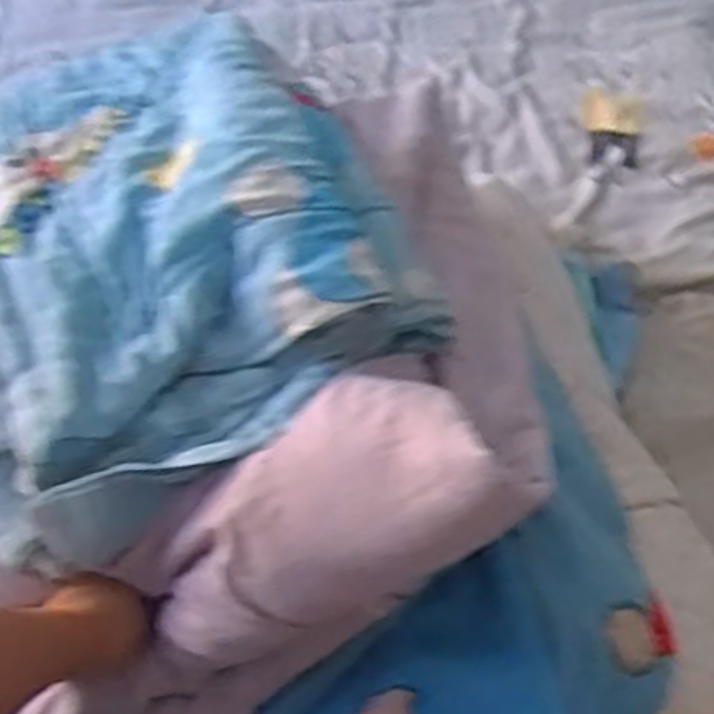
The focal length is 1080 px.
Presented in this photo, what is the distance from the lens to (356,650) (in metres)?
0.730

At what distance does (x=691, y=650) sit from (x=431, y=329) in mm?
320

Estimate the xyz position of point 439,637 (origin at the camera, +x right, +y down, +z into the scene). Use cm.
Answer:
(5.5, 18.9, 71.5)

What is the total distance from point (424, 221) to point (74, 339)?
0.268 m

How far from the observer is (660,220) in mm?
1066

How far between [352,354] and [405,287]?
0.061m

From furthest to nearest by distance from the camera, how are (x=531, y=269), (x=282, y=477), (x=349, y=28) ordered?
(x=349, y=28), (x=531, y=269), (x=282, y=477)

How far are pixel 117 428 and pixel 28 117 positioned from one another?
0.913 feet

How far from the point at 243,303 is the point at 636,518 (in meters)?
0.358

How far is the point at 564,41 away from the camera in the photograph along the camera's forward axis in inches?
47.01

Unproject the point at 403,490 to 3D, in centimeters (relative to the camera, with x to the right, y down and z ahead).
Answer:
(2.8, 8.0, 64.5)

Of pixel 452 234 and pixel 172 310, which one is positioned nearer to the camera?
pixel 172 310

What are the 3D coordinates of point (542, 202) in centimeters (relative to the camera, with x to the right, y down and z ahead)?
(18.9, -15.5, 110.8)

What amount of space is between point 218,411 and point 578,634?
287 millimetres

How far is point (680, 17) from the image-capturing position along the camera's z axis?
1189 mm

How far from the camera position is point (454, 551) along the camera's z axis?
0.648 m

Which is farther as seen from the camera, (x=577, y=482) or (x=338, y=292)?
(x=577, y=482)

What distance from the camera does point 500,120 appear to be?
1.164 metres

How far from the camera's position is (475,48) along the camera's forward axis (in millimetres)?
1202

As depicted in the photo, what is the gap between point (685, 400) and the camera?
3.214 feet

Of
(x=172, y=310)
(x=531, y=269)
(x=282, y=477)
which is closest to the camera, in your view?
(x=282, y=477)

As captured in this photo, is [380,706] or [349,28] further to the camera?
[349,28]

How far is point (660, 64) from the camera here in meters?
1.176
